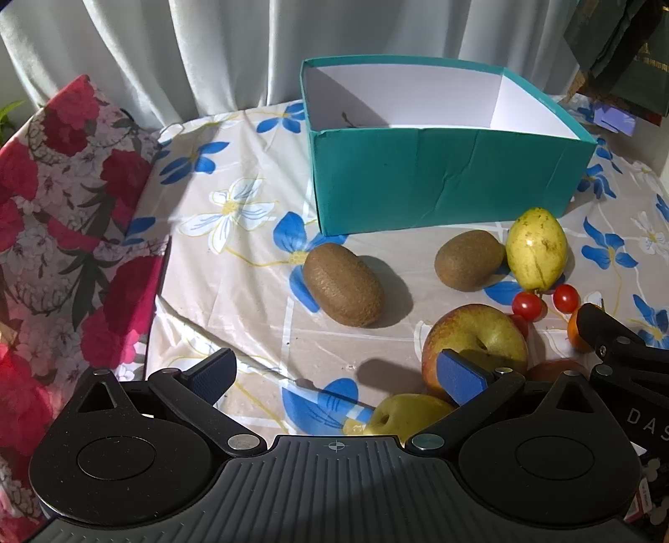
**Locate a yellow pear-like fruit with one point.**
(x=537, y=248)

**How far back from point (x=363, y=438) is point (x=222, y=319) along the optical axis?**
~7.0 in

**I need the actual distance from the teal box seen at (x=443, y=183) to point (x=282, y=206), not the on-screen one.**
~6.3 in

**Find an apple and give the pixel.**
(x=472, y=338)

